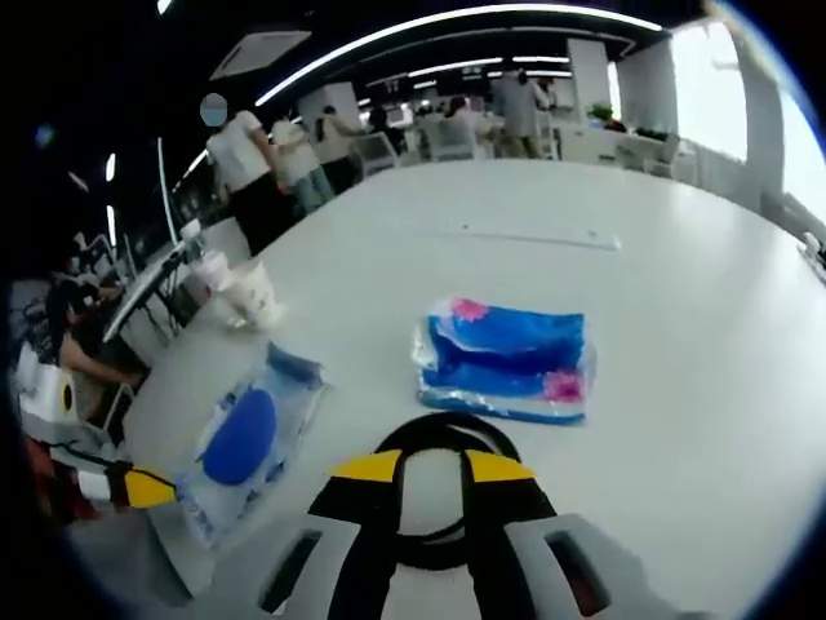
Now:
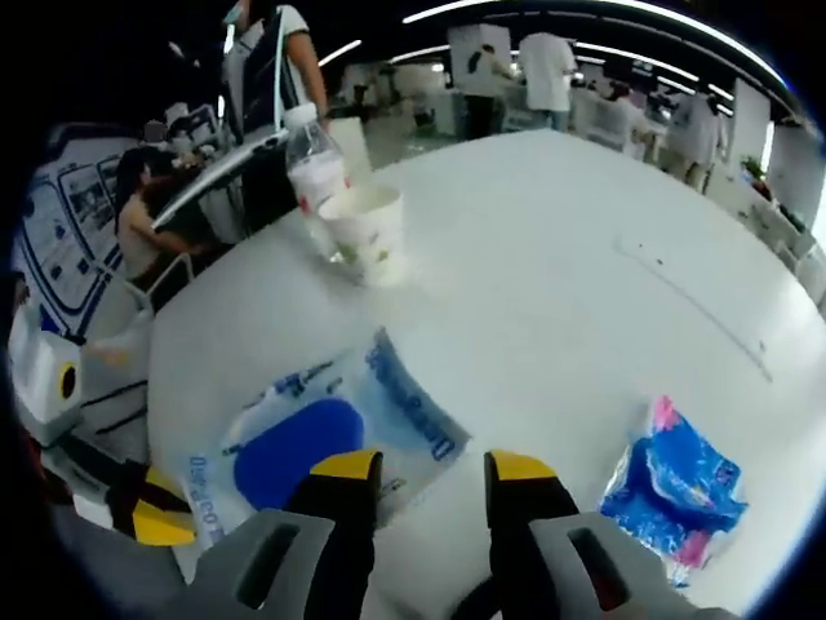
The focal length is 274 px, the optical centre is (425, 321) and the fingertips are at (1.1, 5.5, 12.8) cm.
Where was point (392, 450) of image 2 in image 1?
[286, 399]
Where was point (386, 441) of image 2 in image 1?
[283, 397]
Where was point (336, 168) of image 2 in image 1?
[221, 259]
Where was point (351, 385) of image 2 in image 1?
[260, 378]
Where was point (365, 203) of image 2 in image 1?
[244, 275]
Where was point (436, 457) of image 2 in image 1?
[310, 389]
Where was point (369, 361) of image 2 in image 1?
[267, 361]
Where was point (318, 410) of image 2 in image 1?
[245, 401]
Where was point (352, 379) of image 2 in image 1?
[260, 374]
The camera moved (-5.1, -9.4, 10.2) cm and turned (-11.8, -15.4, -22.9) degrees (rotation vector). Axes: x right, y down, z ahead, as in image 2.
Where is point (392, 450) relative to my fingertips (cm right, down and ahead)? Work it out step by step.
In image 1: (286, 399)
Lens distortion: large, but it mostly cancels out here
Without the rotation = (286, 399) rotated by (11.8, 15.4, 22.9) degrees = (363, 298)
Disparity in y = 298 - 450 = -152 px
Pixels from centre = 298 - 321 = -23 px
Depth = (focal length * move down - pixels from centre * move ahead) / disparity = (274 * (-9.4) - (-23) * 10.2) / (-152) = (-2575.6 - (-234.6)) / (-152) = -2341 / (-152) = 15.4 cm
Right of the camera ~ -2.0 cm
Down from the camera ~ 7.9 cm
Offset = (right, down, depth) - fingertips = (-2.0, 7.9, 15.4) - (1.1, 5.5, 12.8) = (-3.1, 2.4, 2.6) cm
Between the fingers? no
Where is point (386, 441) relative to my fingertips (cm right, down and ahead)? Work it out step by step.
In image 1: (283, 397)
Lens distortion: large, but it mostly cancels out here
Without the rotation = (283, 397) rotated by (11.8, 15.4, 22.9) degrees = (361, 295)
Disparity in y = 295 - 441 = -146 px
Pixels from centre = 295 - 321 = -26 px
Depth = (focal length * move down - pixels from centre * move ahead) / disparity = (274 * (-9.4) - (-26) * 10.2) / (-146) = (-2575.6 - (-265.2)) / (-146) = -2310.4 / (-146) = 15.8 cm
Right of the camera ~ -2.5 cm
Down from the camera ~ 7.5 cm
Offset = (right, down, depth) - fingertips = (-2.5, 7.5, 15.8) - (1.1, 5.5, 12.8) = (-3.6, 2.0, 3.0) cm
Between the fingers? no
